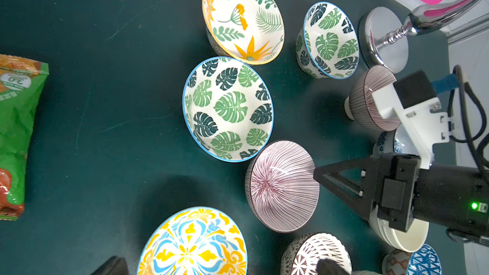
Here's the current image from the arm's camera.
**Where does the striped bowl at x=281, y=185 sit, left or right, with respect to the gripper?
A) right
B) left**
A

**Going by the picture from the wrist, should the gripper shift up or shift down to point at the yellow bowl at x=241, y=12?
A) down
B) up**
B

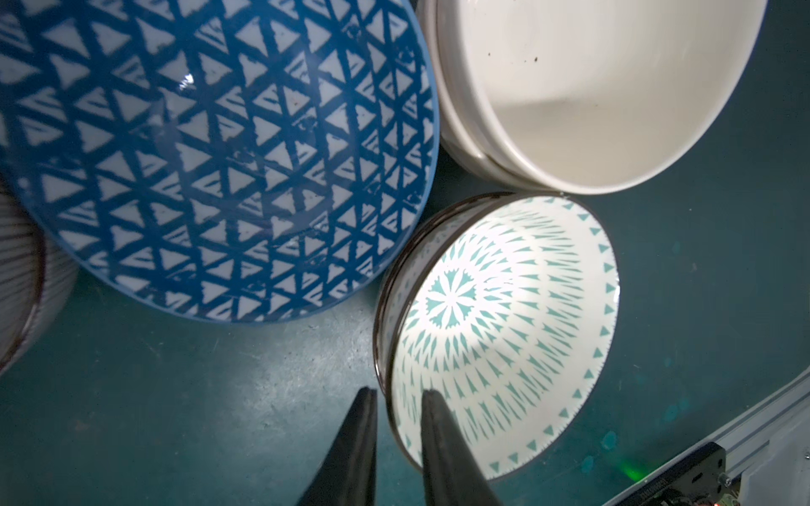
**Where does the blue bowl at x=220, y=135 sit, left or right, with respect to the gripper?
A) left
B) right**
A

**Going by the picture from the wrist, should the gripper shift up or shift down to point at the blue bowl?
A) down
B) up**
B

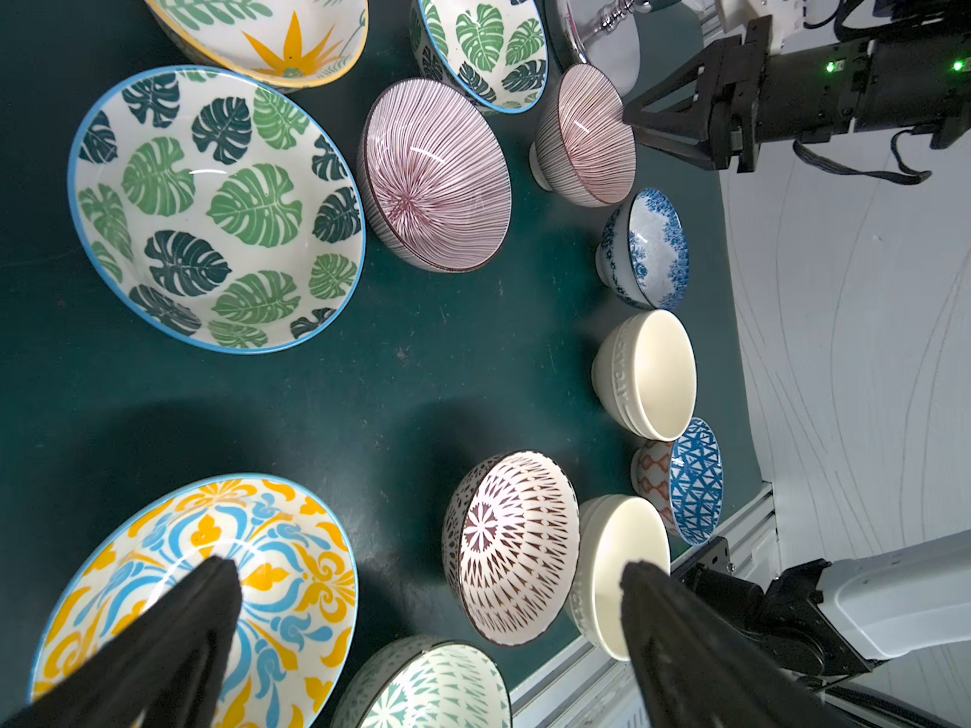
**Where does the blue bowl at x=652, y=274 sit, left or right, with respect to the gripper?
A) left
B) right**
B

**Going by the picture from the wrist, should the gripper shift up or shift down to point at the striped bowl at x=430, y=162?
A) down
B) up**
B

